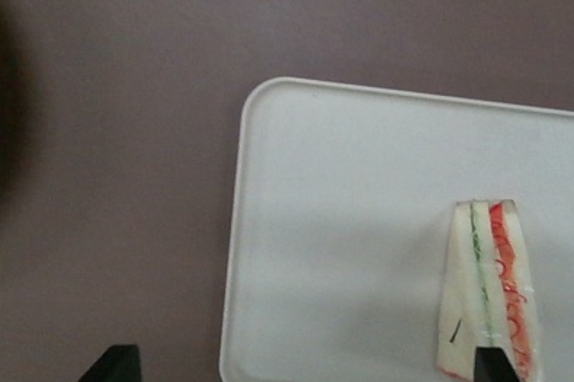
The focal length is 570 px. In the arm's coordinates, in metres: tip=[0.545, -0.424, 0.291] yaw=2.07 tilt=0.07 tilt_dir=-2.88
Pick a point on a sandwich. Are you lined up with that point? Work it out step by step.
Sandwich: pixel (494, 298)
Spot straight below the gripper: (330, 205)
Offset right in the picture: about 0.113 m
Offset up in the picture: about -0.057 m
Picture right, in the arm's axes = (cos(yaw), sin(yaw)) = (cos(2.07), sin(2.07)) = (-0.479, 0.878)
Picture up, in the arm's axes = (-sin(yaw), cos(yaw)) = (-0.878, -0.479)
Move = offset right * picture right + offset up * picture up = 0.113 * (-0.479, 0.878) + (-0.057) * (-0.878, -0.479) = (-0.004, 0.127) m
Goal = tip + move = (0.545, -0.424) + (-0.004, 0.127) = (0.541, -0.297) m
Length of the move = sqrt((-0.004)^2 + 0.127^2) = 0.127 m
Lined up (within 0.02 m)? 0.127 >= 0.02, so no
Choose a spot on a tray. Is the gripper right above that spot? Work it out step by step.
Tray: pixel (323, 238)
Spot straight below the gripper: (330, 205)
Offset right in the picture: about -0.007 m
Offset up in the picture: about -0.027 m
Picture right, in the arm's axes = (cos(yaw), sin(yaw)) = (cos(2.07), sin(2.07)) = (-0.479, 0.878)
Picture up, in the arm's axes = (-sin(yaw), cos(yaw)) = (-0.878, -0.479)
Move = offset right * picture right + offset up * picture up = -0.007 * (-0.479, 0.878) + (-0.027) * (-0.878, -0.479) = (0.027, 0.007) m
Goal = tip + move = (0.545, -0.424) + (0.027, 0.007) = (0.572, -0.417) m
Length of the move = sqrt(0.027^2 + 0.007^2) = 0.028 m
Lined up (within 0.02 m)? 0.028 >= 0.02, so no
